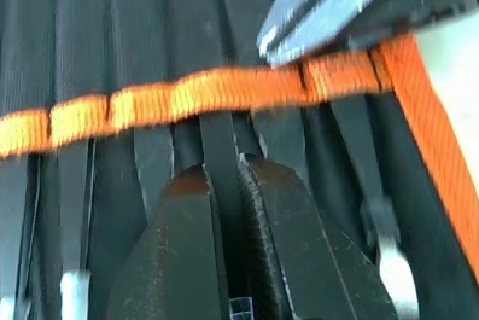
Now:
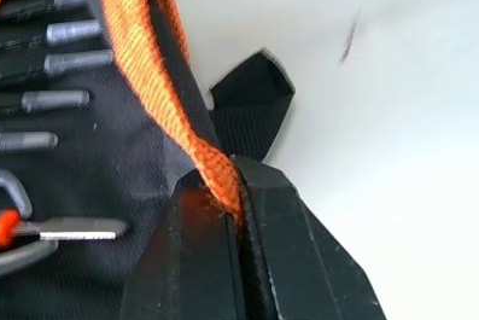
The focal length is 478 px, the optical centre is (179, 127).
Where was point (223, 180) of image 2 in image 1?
moved
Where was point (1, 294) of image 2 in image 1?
out of view
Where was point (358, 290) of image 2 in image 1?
on the gripper
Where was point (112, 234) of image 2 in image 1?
out of view
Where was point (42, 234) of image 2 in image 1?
out of view
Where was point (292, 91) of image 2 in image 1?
out of view
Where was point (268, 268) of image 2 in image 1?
on the gripper
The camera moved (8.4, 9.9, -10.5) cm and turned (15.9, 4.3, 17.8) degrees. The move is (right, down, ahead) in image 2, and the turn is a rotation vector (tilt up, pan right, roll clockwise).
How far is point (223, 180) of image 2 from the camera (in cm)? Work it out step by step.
Match in image 1: it moved, so can't triangulate
Estimated depth ≈ 7.8 cm
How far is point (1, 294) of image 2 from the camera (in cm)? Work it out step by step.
Match in image 1: out of view, so can't triangulate
Estimated depth ≈ 12.8 cm
